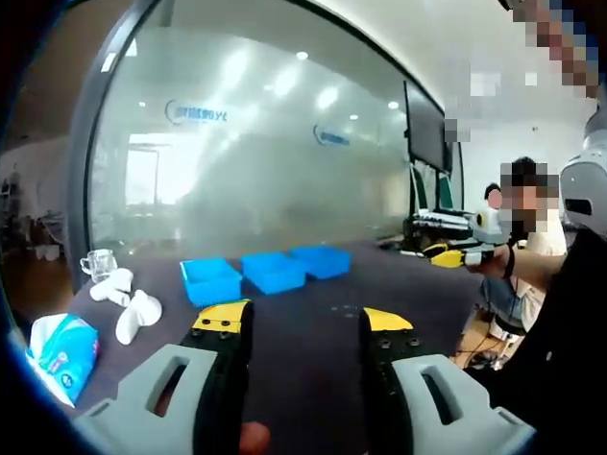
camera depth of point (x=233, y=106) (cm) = 65
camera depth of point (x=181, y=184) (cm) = 60
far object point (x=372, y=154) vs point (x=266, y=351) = point (x=372, y=154)
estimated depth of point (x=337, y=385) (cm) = 19
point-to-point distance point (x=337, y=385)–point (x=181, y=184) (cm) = 70
